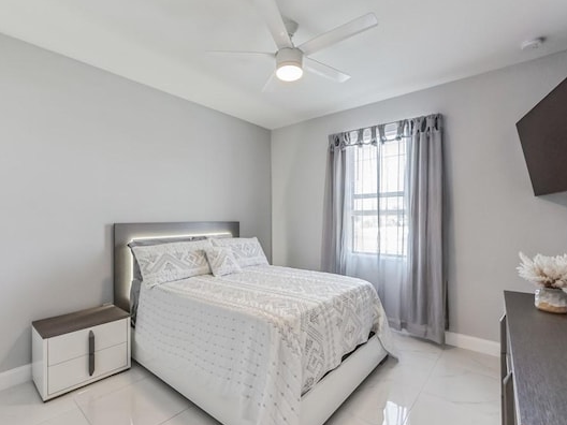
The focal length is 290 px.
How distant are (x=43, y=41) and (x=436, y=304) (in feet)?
13.5

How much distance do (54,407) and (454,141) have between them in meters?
3.98

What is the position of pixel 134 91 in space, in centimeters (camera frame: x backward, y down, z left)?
(-286, -121, 150)

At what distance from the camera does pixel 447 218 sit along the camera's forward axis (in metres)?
2.97

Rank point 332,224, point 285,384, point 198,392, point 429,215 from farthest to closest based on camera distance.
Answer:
point 332,224
point 429,215
point 198,392
point 285,384

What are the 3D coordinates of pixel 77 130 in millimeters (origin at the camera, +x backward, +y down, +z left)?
(-2462, -719, 1806)

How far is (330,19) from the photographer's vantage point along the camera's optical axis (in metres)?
2.02

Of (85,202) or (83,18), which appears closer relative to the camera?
(83,18)

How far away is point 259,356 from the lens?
5.07 ft

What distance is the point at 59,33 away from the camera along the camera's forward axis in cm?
211

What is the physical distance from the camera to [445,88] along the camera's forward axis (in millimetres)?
2993

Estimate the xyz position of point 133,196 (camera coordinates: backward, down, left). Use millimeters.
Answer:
(-2826, -156, 1508)

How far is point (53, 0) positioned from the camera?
5.92ft

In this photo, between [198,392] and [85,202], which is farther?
[85,202]

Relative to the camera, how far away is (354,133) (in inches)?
140

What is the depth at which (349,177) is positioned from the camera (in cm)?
359

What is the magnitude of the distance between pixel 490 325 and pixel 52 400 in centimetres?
365

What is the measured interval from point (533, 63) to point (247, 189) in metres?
3.21

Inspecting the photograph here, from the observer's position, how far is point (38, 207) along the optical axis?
2225 mm

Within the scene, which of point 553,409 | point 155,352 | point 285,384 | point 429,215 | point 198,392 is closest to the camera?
point 553,409

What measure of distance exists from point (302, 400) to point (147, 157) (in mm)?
2622

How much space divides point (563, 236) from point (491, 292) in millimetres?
722

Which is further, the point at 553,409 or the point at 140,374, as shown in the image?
the point at 140,374
